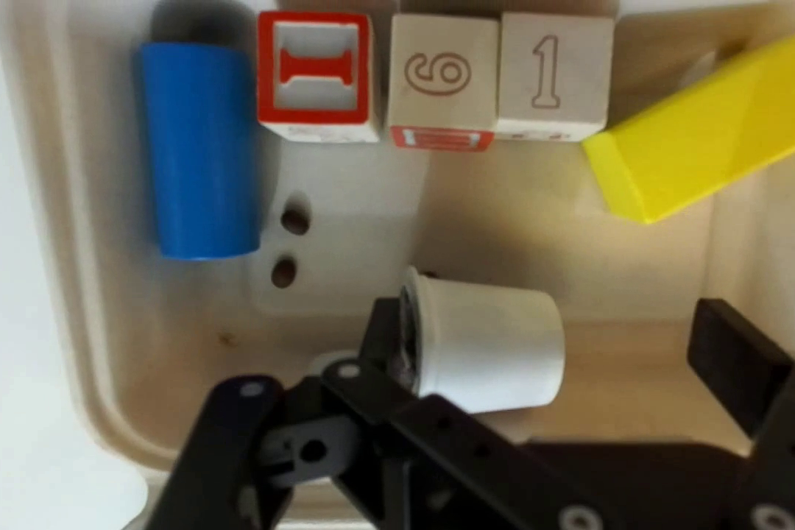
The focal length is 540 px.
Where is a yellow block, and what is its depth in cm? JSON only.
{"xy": [753, 112], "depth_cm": 15.0}
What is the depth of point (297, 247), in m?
0.187
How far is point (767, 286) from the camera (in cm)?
18.7
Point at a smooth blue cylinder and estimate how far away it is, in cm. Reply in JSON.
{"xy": [197, 74], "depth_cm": 15.0}
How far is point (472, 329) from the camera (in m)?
0.146
